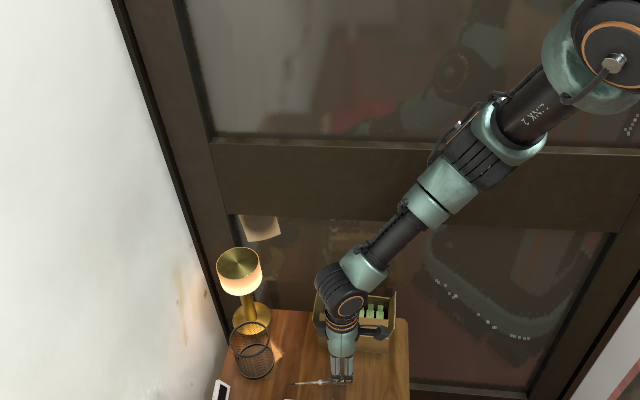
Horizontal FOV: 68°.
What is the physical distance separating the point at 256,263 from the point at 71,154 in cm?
43.9

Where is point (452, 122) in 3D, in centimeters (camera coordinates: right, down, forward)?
(21.9, -12.8, 78.2)

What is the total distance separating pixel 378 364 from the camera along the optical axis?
1.009 meters

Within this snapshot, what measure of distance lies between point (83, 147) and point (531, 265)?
2.840ft

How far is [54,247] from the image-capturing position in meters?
0.582

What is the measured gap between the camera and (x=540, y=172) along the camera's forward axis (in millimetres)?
805

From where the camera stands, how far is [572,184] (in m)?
0.814

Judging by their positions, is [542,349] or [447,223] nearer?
[447,223]

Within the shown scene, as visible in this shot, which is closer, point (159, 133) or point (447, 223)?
point (159, 133)

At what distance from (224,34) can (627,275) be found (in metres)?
0.894

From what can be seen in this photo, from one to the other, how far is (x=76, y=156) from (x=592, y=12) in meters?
0.591

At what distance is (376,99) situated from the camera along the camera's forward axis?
2.524 feet

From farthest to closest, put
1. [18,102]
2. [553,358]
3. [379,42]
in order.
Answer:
[553,358] → [379,42] → [18,102]

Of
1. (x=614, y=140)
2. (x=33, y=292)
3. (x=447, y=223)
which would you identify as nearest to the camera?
(x=33, y=292)

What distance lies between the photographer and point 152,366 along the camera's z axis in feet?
2.816

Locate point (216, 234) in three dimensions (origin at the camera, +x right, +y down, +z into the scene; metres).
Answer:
(-0.221, 0.074, 1.011)

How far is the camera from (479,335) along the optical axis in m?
1.185

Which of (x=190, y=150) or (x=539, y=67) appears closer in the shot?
(x=539, y=67)

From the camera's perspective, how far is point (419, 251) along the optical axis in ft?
3.289

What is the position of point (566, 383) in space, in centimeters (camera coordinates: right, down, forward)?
(65.4, 48.6, 125.3)

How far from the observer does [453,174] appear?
0.687m

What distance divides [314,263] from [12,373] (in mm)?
640

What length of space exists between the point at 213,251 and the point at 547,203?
68.5 cm
